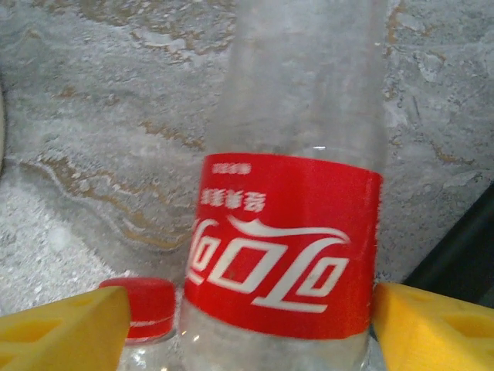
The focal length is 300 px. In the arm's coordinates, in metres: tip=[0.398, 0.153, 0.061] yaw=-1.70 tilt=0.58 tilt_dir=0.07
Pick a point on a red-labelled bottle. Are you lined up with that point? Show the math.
Red-labelled bottle: at (285, 232)
Where the gripper would land: (251, 300)
Offset right in the image ≈ 0.011 m
Offset up in the image ≈ 0.021 m
Image right, in the arm's axes = (cos(yaw), sin(yaw)) = (cos(-1.70), sin(-1.70)) = (-0.129, -0.992)
Image up, in the arm's axes = (-sin(yaw), cos(yaw)) = (0.992, -0.129)
Move = offset right × image right + offset up × image up = 0.011 × (-0.129, -0.992) + 0.021 × (0.992, -0.129) = (0.019, -0.014) m
Goal = tip + move = (0.398, 0.153) + (0.019, -0.014) = (0.417, 0.139) m
Distance to move = √(0.019² + (-0.014)²) = 0.024 m
Lined up (within 0.02 m)? 0.024 ≥ 0.02, so no
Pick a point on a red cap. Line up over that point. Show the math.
Red cap: at (143, 305)
Where the gripper would land: (251, 300)
Offset right in the image ≈ -0.041 m
Offset up in the image ≈ -0.005 m
Image right, in the arm's axes = (cos(yaw), sin(yaw)) = (cos(-1.70), sin(-1.70)) = (-0.129, -0.992)
Image up, in the arm's axes = (-sin(yaw), cos(yaw)) = (0.992, -0.129)
Move = offset right × image right + offset up × image up = -0.041 × (-0.129, -0.992) + (-0.005) × (0.992, -0.129) = (0.000, 0.041) m
Goal = tip + move = (0.398, 0.153) + (0.000, 0.041) = (0.398, 0.194) m
Distance to move = √(0.000² + 0.041²) = 0.041 m
Lined up before the move (within 0.02 m)? 0.041 ≥ 0.02, so no
